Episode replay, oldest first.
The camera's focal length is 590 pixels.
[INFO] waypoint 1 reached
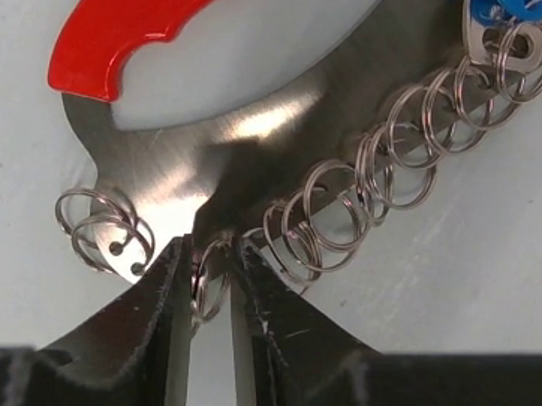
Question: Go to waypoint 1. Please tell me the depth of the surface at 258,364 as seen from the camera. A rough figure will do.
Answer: ~8 centimeters

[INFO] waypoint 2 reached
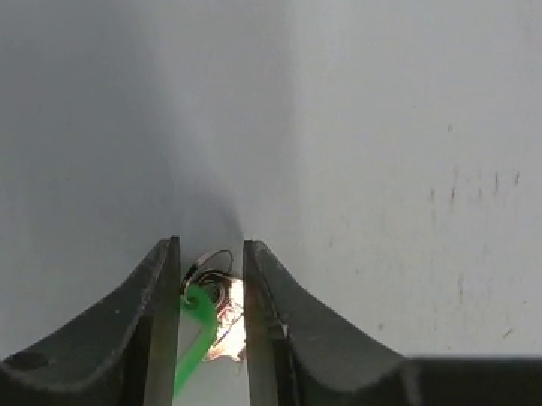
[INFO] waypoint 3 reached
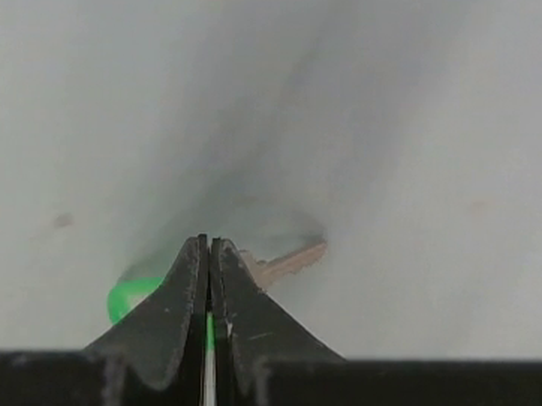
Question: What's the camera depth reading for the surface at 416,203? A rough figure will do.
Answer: ~19 centimeters

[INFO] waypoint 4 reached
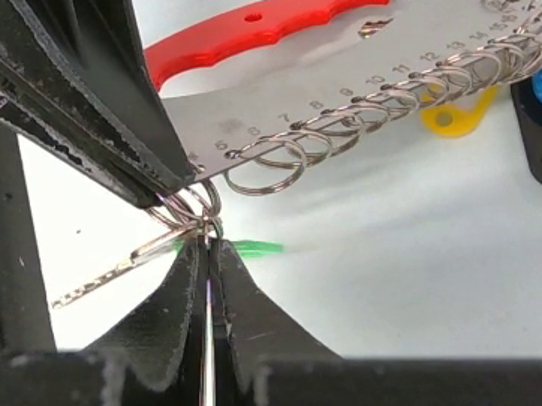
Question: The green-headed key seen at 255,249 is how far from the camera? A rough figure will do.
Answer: ~23 centimeters

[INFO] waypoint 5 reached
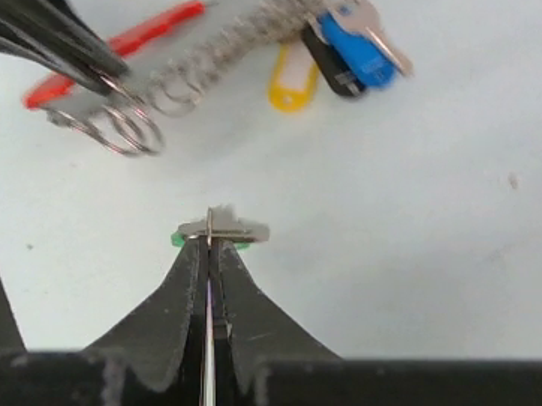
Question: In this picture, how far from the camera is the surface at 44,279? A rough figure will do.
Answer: ~29 centimeters

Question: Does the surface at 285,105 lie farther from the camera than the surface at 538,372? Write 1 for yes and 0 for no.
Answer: 1

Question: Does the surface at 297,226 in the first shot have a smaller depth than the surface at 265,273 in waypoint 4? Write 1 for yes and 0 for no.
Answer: 1

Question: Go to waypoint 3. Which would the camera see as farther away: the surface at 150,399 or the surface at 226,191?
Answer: The surface at 226,191

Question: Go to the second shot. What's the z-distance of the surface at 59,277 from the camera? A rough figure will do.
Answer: ~15 centimeters

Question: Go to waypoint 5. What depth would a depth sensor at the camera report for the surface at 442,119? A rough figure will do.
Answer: ~29 centimeters

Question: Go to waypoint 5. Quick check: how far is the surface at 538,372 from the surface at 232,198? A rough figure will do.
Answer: ~26 centimeters

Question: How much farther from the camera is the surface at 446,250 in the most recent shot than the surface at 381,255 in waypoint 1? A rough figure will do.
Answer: 12 centimeters

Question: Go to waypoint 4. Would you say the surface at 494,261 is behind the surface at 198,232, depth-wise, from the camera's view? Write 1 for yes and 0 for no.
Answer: 1

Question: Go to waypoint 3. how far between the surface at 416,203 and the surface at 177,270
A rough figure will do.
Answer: ~10 centimeters

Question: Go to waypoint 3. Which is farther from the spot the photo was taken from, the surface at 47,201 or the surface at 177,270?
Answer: The surface at 47,201

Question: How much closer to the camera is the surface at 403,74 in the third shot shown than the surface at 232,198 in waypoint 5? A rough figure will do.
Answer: 10 centimeters

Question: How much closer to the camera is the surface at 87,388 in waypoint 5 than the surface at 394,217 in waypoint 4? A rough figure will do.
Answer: 19 centimeters

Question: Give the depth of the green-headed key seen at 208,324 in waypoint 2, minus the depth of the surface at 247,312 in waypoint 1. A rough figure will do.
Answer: 6 centimeters

